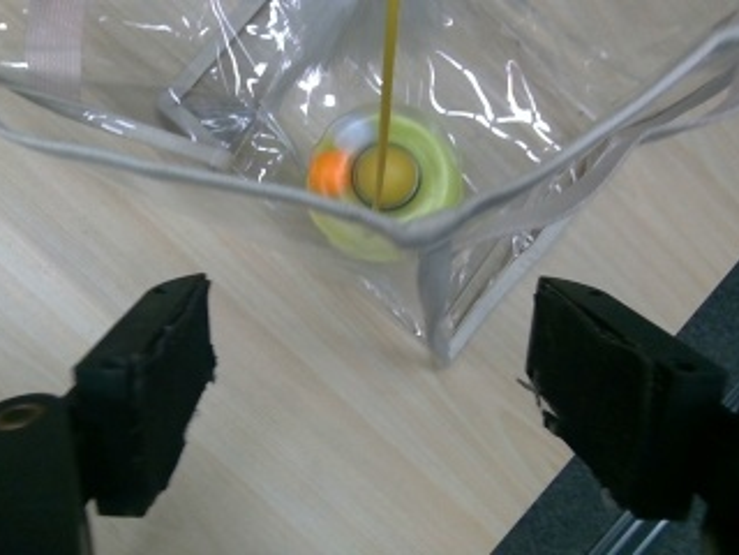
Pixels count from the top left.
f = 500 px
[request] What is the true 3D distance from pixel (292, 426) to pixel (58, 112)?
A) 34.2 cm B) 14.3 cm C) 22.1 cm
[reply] C
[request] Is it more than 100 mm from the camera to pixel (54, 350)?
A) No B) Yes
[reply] B
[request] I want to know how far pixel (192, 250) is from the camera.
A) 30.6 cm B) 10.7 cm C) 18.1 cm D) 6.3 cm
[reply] A
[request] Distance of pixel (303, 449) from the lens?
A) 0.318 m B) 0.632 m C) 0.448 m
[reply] A
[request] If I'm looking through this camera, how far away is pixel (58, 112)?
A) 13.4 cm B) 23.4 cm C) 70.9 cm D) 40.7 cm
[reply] B
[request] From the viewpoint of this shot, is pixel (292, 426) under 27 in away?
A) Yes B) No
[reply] A
